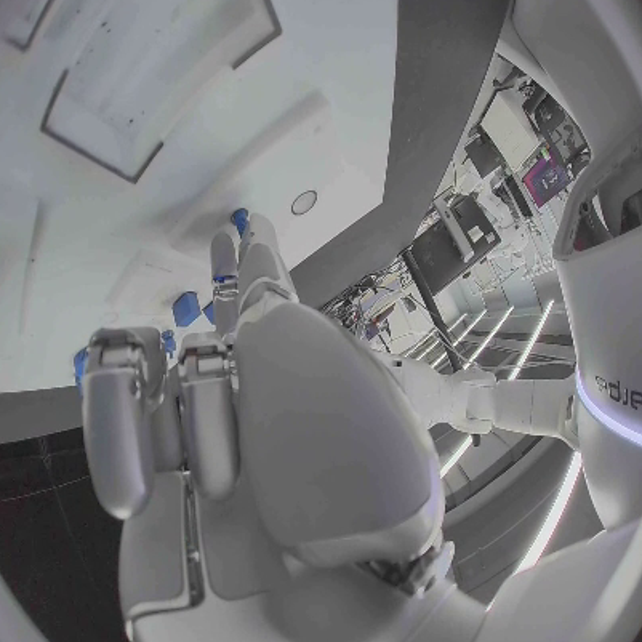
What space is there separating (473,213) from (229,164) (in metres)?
1.642

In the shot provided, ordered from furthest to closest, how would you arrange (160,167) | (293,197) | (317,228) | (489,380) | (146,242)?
(489,380), (317,228), (293,197), (146,242), (160,167)

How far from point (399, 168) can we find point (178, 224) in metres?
0.212

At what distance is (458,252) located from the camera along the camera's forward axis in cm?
118.4

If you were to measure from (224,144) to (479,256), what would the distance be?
1496 mm

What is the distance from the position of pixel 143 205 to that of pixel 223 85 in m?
0.061

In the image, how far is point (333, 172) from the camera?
14.6cm

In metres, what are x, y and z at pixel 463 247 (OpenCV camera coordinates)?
(0.868, -0.345, 1.123)

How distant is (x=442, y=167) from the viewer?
0.835ft

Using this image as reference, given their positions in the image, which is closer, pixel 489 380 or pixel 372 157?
pixel 372 157

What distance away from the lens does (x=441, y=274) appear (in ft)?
4.154

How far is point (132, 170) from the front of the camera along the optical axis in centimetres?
5.0

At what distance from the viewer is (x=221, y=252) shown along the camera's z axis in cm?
11.8

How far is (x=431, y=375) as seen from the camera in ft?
1.210

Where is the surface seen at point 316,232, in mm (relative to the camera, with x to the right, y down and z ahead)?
(-5, -72, 214)

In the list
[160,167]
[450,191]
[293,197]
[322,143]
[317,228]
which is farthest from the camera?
[450,191]

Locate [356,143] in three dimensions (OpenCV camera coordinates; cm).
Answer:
(2.6, -10.1, 13.2)

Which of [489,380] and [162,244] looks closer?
[162,244]

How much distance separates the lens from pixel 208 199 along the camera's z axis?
10.2 centimetres

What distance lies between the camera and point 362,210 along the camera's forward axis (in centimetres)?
23.5

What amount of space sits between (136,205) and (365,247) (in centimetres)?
34.8

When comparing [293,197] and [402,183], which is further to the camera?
[402,183]

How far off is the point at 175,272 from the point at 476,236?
5.154 ft
